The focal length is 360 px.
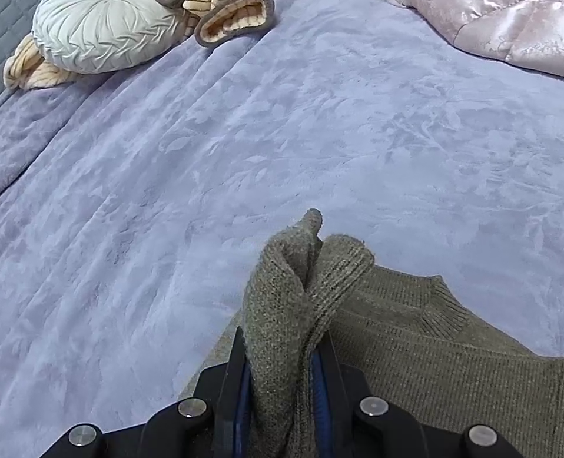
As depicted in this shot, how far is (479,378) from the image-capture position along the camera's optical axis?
0.178 metres

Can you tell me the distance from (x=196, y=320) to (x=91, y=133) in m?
0.422

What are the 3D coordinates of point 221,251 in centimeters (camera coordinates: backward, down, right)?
(-30.8, 1.9, -5.2)

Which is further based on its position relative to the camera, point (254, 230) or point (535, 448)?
point (254, 230)

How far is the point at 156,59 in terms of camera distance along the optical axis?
24.10 inches

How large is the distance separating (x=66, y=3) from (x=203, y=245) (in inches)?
24.30

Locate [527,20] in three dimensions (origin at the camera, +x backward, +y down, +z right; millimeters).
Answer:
(-287, -239, 276)

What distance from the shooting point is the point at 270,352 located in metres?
0.102

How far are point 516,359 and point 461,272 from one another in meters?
0.073

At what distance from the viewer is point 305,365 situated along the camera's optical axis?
0.104 m

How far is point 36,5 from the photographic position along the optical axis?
80.3 cm

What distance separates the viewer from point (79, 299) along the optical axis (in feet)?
1.098

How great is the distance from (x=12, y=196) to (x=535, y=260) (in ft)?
2.534

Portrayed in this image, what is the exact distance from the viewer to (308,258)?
5.16 inches

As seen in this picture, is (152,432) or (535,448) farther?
(535,448)

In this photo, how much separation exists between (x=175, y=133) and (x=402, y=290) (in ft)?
1.028

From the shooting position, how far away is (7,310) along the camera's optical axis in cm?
37.7

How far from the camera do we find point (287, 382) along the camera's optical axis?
0.100 m

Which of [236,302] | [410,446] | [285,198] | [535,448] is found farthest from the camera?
[285,198]

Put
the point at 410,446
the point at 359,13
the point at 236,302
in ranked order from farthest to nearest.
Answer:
the point at 359,13
the point at 236,302
the point at 410,446

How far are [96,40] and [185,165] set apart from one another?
37.3 centimetres

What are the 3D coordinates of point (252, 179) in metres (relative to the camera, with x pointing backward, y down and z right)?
(-0.341, -0.047, -0.028)

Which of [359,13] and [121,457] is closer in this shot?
[121,457]
